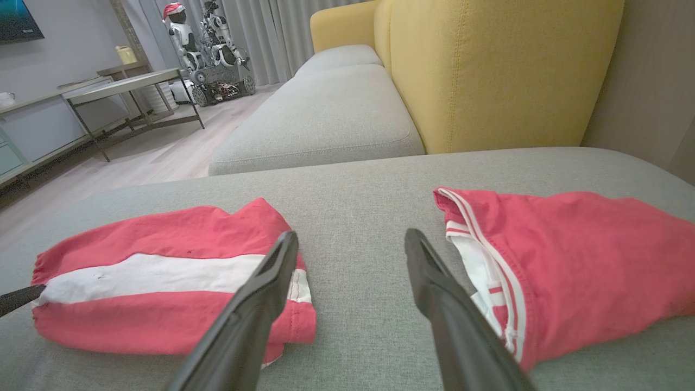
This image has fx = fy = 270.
Q: How long would a straight line from point 337,58 to point 595,246 be? Use metres.
A: 2.00
Q: i need the depth for point 326,253
Use metres.
A: 0.27
Q: how about point 90,50, is it farther than 1 m from the camera
Write 1 for yes and 0 for no.
A: 1
Q: From where this photo was taken, how far away is point 87,31? Use metres.
A: 2.34
Q: ok so point 595,246 and point 417,186, which one is further away from the camera in this shot
A: point 417,186
Q: Point 337,58 closer than 1 m to the lens? Write 1 for yes and 0 for no.
A: 0
